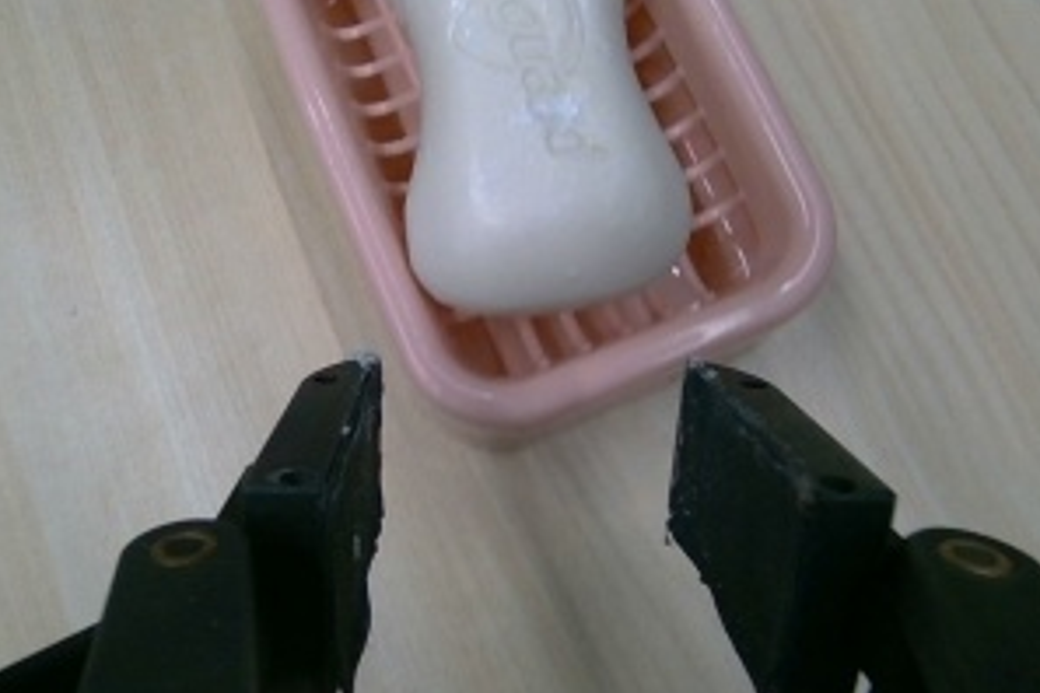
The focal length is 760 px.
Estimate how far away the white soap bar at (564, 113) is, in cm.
13.0
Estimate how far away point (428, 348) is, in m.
0.136
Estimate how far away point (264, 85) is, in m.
0.184
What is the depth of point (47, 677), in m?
0.061
